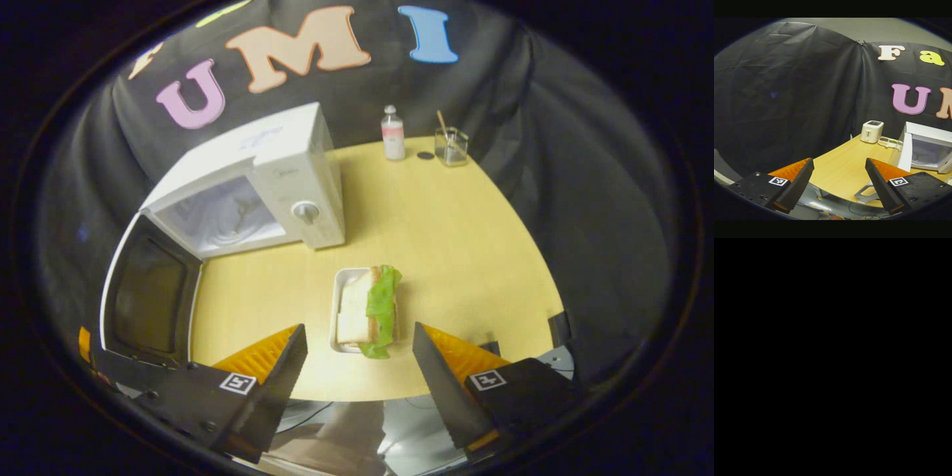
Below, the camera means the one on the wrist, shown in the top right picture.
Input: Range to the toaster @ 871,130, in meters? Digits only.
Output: 0.664
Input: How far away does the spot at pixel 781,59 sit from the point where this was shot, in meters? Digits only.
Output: 0.432
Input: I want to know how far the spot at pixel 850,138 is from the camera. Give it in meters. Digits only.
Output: 1.040
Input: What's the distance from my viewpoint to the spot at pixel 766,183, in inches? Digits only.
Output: 2.3
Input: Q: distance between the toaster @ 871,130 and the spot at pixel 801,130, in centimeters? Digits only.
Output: 46.2
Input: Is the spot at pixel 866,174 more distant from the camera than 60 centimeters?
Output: No
